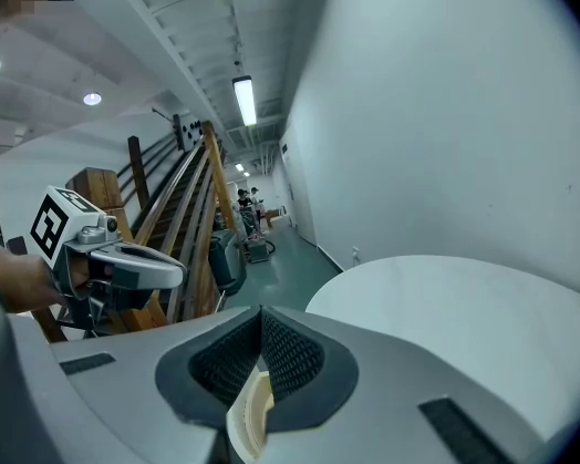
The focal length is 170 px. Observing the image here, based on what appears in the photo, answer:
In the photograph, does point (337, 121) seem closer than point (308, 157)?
Yes

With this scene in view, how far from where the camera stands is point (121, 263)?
0.401 feet

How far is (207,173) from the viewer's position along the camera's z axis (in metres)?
1.820

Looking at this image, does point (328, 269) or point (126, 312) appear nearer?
point (126, 312)

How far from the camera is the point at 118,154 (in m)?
1.618

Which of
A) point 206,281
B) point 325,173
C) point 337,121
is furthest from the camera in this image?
point 325,173

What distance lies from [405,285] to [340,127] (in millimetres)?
1137

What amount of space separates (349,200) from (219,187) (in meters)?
1.837

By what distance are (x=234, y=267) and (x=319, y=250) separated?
1312 mm

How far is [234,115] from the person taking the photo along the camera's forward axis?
2447mm

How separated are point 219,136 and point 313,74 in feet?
7.389

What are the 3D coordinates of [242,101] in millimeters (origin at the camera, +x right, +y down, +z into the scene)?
(-525, -1595, 1660)

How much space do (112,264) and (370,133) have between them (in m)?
1.122

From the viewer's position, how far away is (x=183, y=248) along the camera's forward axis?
1011 millimetres

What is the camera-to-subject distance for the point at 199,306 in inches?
45.72

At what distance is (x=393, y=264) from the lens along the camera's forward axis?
50.4cm

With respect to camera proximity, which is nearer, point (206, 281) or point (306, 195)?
point (206, 281)

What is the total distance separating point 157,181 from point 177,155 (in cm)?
145.0

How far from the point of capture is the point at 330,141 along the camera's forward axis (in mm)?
1322

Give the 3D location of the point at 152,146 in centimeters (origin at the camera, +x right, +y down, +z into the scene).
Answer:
(-269.1, -171.6, 242.3)

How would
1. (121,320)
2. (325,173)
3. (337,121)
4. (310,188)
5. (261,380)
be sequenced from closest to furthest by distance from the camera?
(261,380), (121,320), (337,121), (325,173), (310,188)

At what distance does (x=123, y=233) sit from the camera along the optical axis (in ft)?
1.435

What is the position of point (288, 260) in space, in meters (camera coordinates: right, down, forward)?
(-0.021, 0.443, 2.566)
